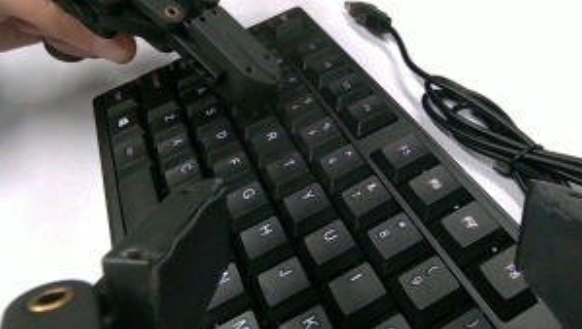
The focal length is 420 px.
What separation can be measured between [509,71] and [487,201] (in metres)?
0.10

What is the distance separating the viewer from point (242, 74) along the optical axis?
0.569 ft

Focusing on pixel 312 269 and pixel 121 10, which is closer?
pixel 312 269

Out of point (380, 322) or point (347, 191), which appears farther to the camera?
point (347, 191)

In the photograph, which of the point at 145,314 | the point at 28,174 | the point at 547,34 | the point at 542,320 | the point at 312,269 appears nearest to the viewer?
the point at 145,314

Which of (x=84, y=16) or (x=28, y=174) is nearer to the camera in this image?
(x=84, y=16)

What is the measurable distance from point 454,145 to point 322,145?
0.194ft

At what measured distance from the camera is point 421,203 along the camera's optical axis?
13.9 cm

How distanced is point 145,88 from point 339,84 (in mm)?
107

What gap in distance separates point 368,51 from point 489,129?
0.09m

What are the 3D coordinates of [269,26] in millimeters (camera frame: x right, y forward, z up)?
(-12, 243, 78)

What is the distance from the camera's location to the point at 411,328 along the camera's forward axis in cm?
11.9

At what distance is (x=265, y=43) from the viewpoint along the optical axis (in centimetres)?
23.2

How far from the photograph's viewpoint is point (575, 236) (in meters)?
0.07

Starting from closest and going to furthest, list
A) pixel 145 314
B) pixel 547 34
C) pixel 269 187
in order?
pixel 145 314, pixel 269 187, pixel 547 34

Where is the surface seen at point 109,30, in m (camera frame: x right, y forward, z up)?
(-0.071, 0.175, 0.053)

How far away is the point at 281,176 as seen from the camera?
0.16 m

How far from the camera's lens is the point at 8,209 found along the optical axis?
220 millimetres

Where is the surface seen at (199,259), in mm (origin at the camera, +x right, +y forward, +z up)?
(-16, 78, -17)

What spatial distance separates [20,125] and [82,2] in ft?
0.43

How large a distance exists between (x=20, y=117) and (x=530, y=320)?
289mm

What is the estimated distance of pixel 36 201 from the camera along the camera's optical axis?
0.22 m

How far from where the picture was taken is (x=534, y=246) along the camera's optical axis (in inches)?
3.21
